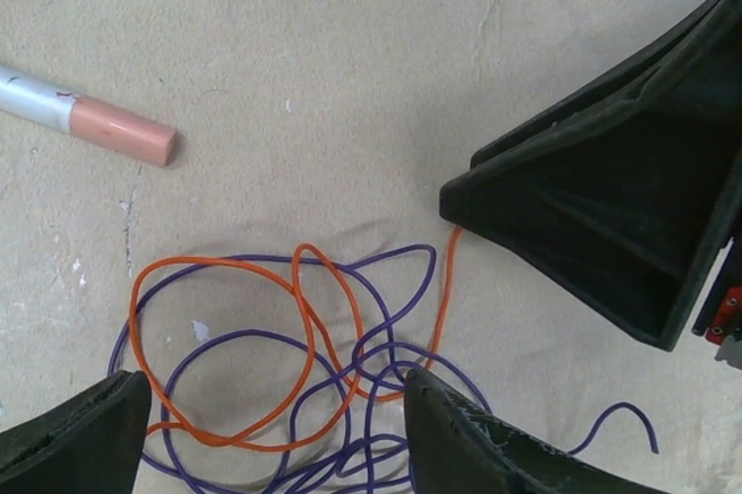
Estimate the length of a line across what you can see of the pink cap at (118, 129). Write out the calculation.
Physical size ≈ 3.2 cm
Edges: (71, 112), (172, 149)
Size in pixels = sqrt((172 - 71)^2 + (149 - 112)^2) = 108 px
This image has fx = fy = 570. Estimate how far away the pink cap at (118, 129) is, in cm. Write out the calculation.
Depth = focal length * physical size / size in pixels = 570 * 3.2 / 108 = 16.9 cm
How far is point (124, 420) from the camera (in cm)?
12.7
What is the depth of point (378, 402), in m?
0.204
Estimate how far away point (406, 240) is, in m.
0.202
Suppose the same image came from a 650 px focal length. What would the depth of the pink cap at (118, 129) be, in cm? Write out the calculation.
Depth = focal length * physical size / size in pixels = 650 * 3.2 / 108 = 19.3 cm
